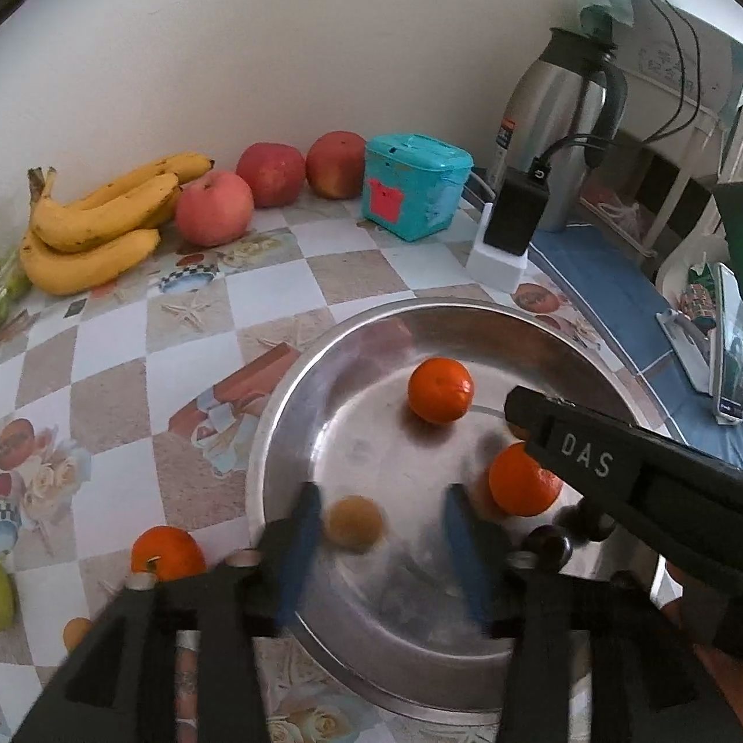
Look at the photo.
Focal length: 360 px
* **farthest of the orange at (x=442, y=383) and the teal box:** the teal box
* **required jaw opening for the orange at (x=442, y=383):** 4 cm
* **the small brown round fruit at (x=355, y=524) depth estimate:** 15 cm
